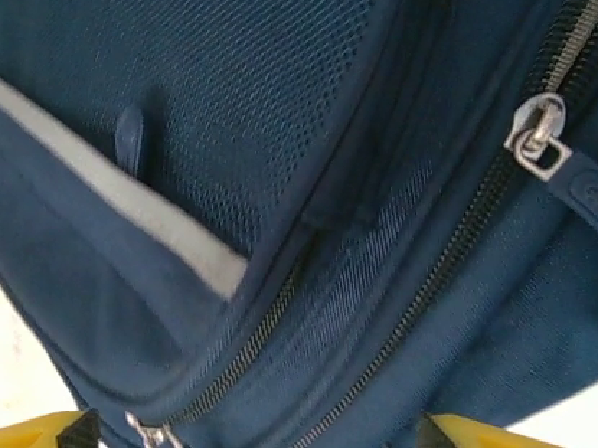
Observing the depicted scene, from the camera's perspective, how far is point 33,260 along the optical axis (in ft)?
0.62

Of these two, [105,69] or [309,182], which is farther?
[105,69]

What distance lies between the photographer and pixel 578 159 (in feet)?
0.38

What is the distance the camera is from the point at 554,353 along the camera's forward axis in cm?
13.9

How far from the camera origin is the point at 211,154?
0.456 ft

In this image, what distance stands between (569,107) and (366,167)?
4.1cm

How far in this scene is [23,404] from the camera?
43.1 centimetres

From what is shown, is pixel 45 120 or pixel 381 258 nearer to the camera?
pixel 381 258

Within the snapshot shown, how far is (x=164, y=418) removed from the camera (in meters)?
0.14

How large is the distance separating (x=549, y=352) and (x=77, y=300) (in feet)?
0.43

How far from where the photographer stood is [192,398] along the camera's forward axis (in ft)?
0.43

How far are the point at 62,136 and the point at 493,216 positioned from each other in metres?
0.13

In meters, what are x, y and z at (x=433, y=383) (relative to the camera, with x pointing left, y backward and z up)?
(-0.033, -0.143, -0.040)

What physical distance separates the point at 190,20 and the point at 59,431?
10.7 centimetres

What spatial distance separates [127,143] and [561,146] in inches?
4.25

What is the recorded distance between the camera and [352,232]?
0.13 meters

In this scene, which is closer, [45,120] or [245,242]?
[245,242]

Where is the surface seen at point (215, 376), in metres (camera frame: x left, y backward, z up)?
(0.019, -0.126, -0.035)

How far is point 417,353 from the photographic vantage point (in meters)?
0.14

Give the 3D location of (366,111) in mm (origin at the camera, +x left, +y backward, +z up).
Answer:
(-14, -118, 23)

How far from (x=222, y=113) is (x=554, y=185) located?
0.246 ft
